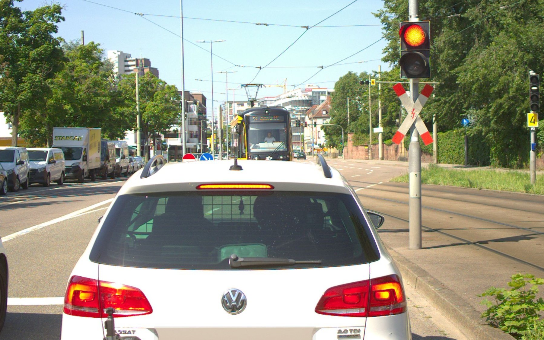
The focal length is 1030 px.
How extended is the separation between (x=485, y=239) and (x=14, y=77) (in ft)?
145

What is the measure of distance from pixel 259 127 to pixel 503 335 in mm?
41076

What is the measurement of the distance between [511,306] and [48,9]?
51.0m

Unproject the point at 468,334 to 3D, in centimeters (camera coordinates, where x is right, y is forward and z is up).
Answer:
(159, 842, -133)

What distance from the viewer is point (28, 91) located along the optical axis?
54641 mm

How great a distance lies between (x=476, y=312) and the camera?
28.8 ft

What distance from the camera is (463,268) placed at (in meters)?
11.7

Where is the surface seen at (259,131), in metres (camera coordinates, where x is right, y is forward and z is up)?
(-0.63, 50.18, 1.88)

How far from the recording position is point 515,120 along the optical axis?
5377cm

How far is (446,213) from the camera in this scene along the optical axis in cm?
2161

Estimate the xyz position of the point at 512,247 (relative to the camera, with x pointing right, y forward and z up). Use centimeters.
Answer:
(329, 1420, -105)

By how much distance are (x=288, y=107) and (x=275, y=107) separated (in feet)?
4.29

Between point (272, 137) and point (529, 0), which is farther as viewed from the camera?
point (529, 0)

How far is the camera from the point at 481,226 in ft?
58.6

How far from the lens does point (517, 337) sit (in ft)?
24.8

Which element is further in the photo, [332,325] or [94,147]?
[94,147]

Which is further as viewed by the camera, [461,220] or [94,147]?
[94,147]

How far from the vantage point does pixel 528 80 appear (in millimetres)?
50868

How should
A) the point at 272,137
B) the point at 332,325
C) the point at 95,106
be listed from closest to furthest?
the point at 332,325
the point at 272,137
the point at 95,106

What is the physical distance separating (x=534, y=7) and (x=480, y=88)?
764 cm

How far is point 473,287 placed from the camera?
1006cm

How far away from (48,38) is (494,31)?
24.3 meters

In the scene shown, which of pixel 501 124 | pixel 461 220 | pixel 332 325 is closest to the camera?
pixel 332 325
